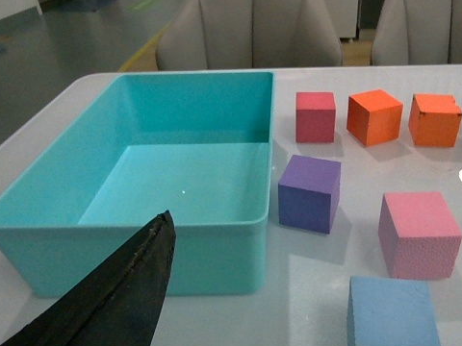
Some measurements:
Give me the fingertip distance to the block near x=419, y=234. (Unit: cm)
27.8cm.
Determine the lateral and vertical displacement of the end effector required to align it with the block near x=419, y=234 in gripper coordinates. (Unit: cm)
11.2cm right; 18.7cm down.
